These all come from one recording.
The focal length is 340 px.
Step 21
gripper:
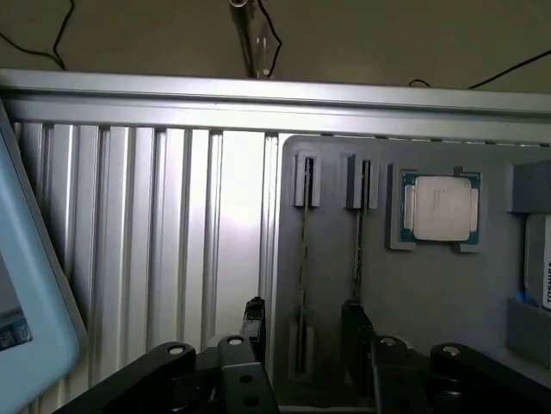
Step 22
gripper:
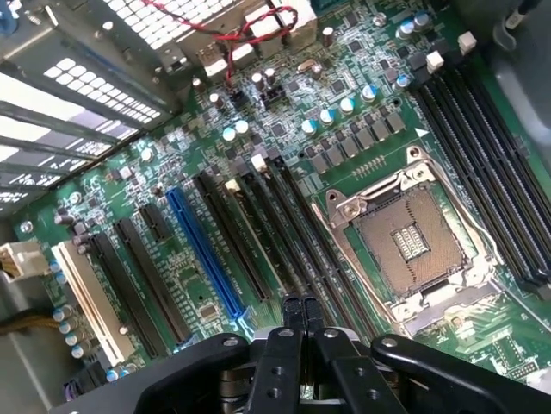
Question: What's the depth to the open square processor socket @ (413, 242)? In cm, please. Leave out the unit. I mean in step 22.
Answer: 20.7

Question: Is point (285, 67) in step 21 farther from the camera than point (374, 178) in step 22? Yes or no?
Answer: yes

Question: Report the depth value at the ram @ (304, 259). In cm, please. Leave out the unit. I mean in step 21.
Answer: 23.1

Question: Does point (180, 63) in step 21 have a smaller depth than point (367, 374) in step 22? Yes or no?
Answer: no

